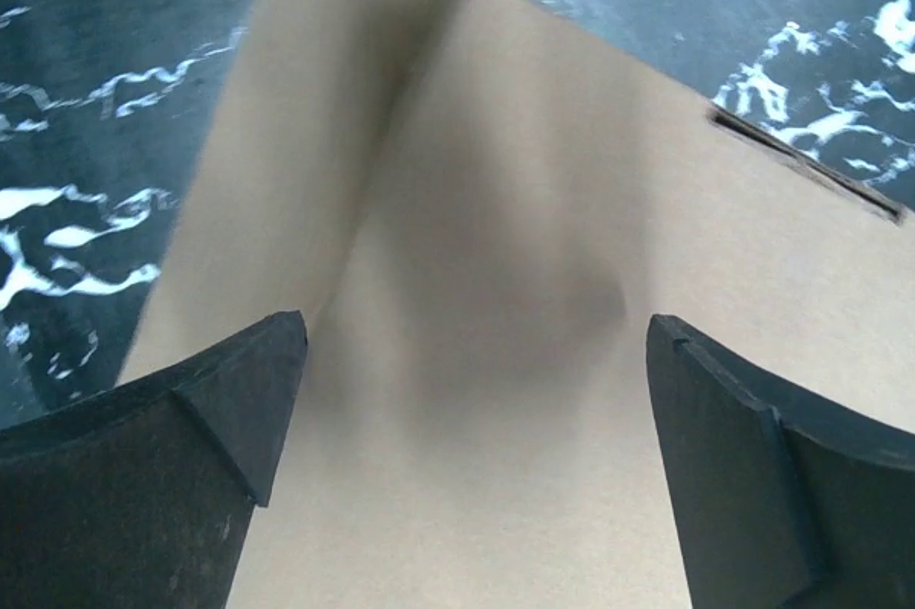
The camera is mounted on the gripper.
(1) From the tips of the fingers, how far forward along the approach axis is the brown corrugated cardboard box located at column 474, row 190, in m?
Solution: Approximately 0.028 metres.
(2) What lateral offset do the fingertips have to make up to be aligned with the brown corrugated cardboard box, in m?
Solution: 0.001 metres right.
